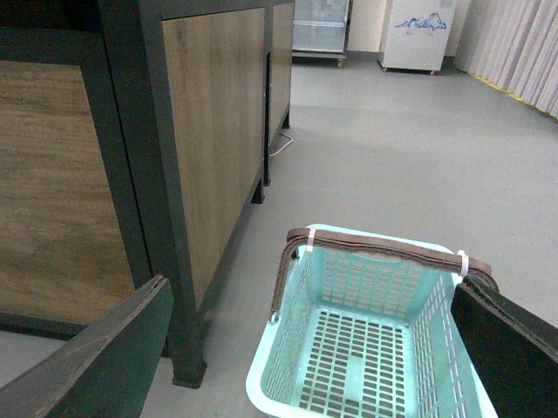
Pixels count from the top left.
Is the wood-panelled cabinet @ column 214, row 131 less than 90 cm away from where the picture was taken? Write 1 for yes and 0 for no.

1

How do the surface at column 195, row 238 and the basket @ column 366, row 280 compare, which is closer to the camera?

The surface at column 195, row 238.

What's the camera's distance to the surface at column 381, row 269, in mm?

678 mm from the camera.

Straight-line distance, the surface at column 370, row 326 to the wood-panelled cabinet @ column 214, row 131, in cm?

Just about 49.5 cm.

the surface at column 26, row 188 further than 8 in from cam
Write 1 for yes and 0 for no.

1

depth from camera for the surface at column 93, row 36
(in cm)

Estimated at 32.3 cm.

